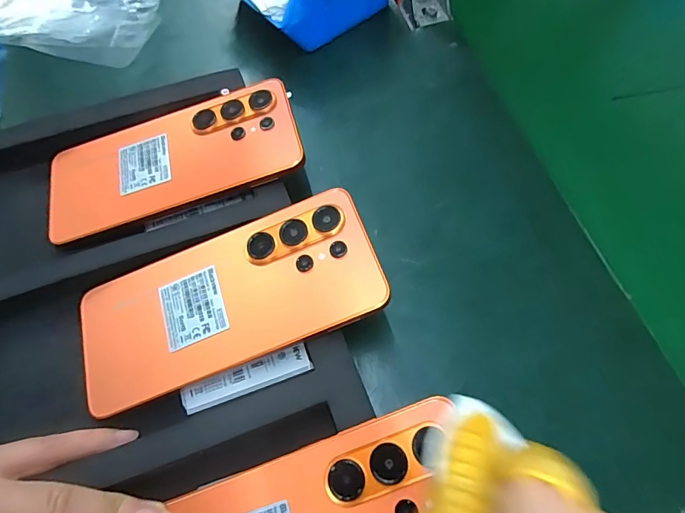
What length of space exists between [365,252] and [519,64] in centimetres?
186.7

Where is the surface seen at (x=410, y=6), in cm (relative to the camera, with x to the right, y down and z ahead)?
(6.2, -22.7, 39.8)

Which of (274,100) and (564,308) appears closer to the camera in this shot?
(564,308)

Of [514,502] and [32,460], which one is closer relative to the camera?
[514,502]

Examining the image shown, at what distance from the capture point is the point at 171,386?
8.85 inches

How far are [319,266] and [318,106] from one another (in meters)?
0.175

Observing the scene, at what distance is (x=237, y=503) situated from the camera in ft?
0.655

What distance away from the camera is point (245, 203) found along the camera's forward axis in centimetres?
27.5

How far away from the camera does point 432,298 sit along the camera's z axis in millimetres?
274

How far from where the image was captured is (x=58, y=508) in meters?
0.182

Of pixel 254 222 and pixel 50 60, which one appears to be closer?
pixel 254 222

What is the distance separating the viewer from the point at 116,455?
209mm

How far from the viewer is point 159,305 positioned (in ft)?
0.812

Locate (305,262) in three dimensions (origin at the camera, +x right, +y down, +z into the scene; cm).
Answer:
(-2.0, 0.3, 24.0)

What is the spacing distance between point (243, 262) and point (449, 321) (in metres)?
0.127

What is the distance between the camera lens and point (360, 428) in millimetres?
202

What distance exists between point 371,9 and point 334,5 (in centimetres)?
5.0

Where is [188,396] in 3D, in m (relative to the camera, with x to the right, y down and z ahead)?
(-0.084, 0.077, 0.240)

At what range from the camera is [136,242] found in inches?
10.35

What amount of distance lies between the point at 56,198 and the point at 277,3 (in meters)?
0.214

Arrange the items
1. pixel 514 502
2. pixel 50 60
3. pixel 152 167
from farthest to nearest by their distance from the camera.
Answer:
pixel 50 60
pixel 152 167
pixel 514 502

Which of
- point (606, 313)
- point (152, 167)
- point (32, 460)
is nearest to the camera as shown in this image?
point (32, 460)
